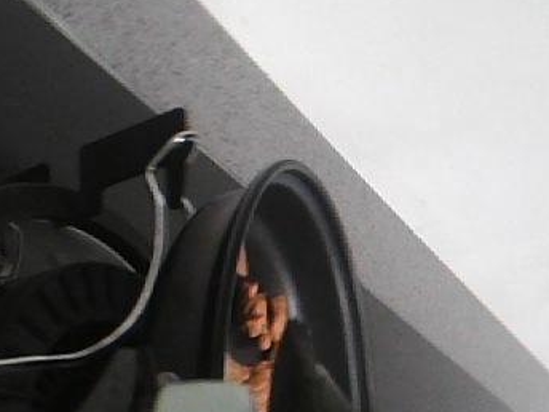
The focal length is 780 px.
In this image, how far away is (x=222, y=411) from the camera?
0.354ft

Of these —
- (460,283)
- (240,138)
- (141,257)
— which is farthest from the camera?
(460,283)

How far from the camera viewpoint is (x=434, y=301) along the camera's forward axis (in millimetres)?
701

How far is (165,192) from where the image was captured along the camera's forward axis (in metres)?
0.279

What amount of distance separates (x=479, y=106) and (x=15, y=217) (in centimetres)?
34.5

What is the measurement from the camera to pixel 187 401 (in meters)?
0.109

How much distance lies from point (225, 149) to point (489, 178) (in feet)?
0.781

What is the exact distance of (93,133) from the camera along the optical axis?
0.349m

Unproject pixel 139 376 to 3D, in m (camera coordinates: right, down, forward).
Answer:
(-0.020, 0.025, 0.113)

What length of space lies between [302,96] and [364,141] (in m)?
0.065

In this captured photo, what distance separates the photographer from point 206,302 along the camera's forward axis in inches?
9.18

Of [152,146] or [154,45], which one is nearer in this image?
[152,146]

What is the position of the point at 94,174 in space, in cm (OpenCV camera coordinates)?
(-7.0, -1.2, 30.4)

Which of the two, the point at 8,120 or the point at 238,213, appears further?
the point at 8,120

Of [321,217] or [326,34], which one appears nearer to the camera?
[321,217]

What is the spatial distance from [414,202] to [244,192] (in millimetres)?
379

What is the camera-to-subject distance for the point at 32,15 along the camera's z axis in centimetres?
33.6

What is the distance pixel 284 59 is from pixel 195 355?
0.300 meters

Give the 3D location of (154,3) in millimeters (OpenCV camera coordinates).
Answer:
(-65, -109, 424)

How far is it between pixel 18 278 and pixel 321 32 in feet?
0.890

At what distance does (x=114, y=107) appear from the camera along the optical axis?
367mm

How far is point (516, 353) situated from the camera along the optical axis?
2.874ft

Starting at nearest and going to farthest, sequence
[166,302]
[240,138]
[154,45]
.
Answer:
[166,302] < [154,45] < [240,138]
